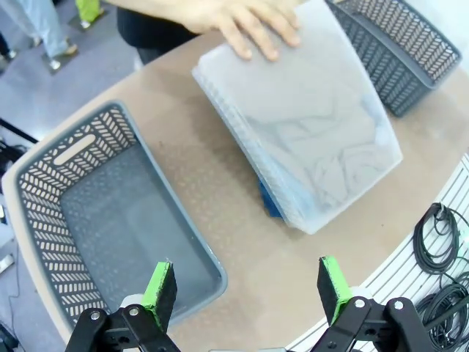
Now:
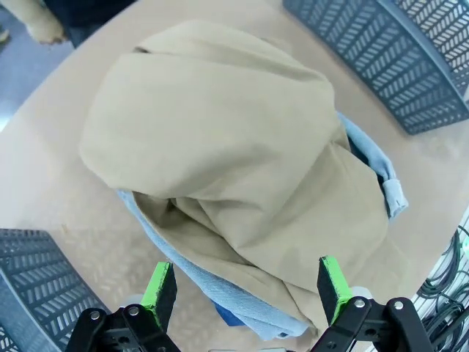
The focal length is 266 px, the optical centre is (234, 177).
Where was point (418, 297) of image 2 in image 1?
[422, 271]
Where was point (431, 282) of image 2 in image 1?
[433, 259]
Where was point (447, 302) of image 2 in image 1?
[451, 283]
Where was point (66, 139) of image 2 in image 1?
[172, 92]
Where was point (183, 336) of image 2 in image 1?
[233, 225]
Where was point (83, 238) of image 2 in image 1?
[174, 150]
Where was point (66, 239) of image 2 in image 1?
[160, 150]
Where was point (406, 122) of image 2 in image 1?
[392, 106]
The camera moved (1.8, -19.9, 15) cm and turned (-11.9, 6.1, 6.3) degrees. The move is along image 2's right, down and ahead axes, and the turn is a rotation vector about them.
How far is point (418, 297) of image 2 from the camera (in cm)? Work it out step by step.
In image 1: (422, 271)
Lens distortion: too large to triangulate
Estimated depth ≈ 45.0 cm
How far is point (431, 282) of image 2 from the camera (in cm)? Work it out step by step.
In image 1: (433, 259)
Lens distortion: too large to triangulate
Estimated depth ≈ 45.0 cm
